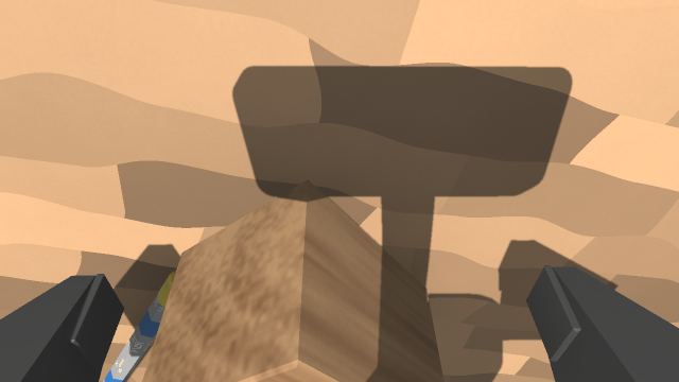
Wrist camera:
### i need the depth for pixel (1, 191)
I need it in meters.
0.12 meters

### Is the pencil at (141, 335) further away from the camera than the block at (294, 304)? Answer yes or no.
yes

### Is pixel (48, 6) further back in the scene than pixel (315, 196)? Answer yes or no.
no

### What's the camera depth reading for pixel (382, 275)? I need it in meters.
0.12 meters

